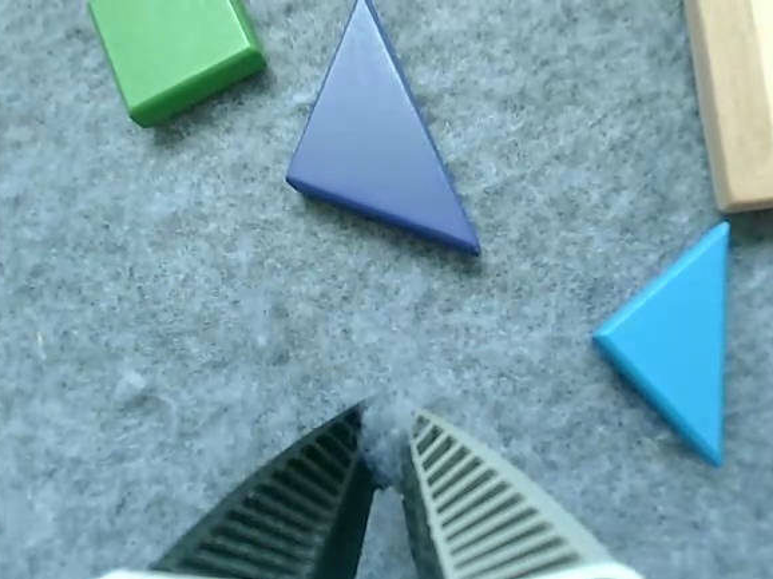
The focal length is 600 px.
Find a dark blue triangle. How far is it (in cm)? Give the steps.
Pixel: (377, 149)
Endpoints: (290, 184), (424, 124)
Size in the image = √((424 − 290)² + (184 − 124)²) = 147 px
Physical size ≈ 3.2 cm
Distance = focal length × physical size ÷ size in the image = 600 × 3.2 ÷ 147 = 13.1 cm
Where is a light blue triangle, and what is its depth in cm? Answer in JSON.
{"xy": [678, 341], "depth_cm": 11.7}
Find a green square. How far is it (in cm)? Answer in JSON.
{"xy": [174, 55], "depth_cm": 14.2}
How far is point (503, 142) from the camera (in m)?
0.136
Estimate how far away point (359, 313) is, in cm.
13.7
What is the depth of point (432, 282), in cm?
13.5
